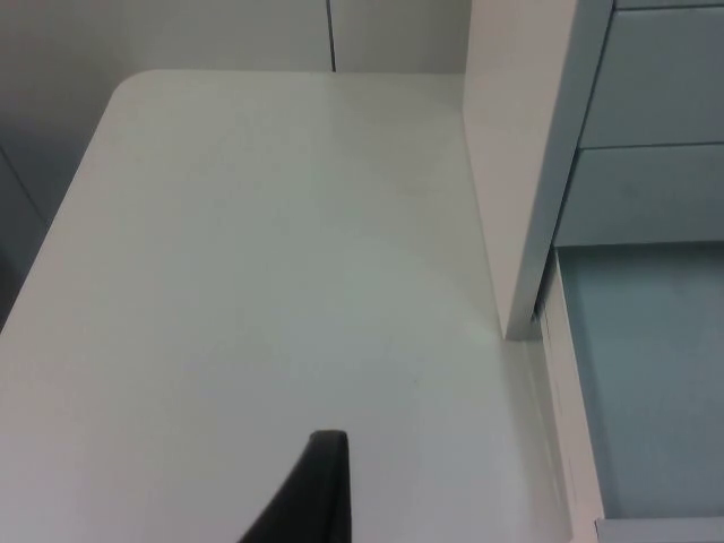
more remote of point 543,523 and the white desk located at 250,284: the white desk located at 250,284
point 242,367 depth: 47 cm
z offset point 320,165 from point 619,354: 14 cm
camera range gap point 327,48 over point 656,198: 29 cm
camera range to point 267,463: 43 cm
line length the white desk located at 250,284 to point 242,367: 7 cm
